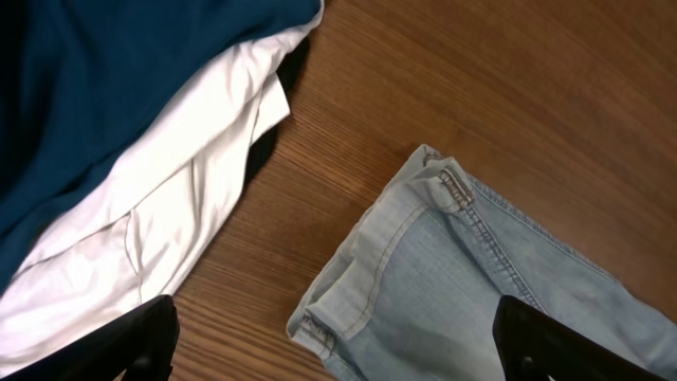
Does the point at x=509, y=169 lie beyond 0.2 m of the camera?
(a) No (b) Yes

b

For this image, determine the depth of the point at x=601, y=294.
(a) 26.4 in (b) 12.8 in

b

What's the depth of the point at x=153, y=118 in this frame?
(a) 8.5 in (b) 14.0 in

a

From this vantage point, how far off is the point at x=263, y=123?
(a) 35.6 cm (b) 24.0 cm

b

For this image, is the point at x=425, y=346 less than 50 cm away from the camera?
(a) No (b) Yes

b

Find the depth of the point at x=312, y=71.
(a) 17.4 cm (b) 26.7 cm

b

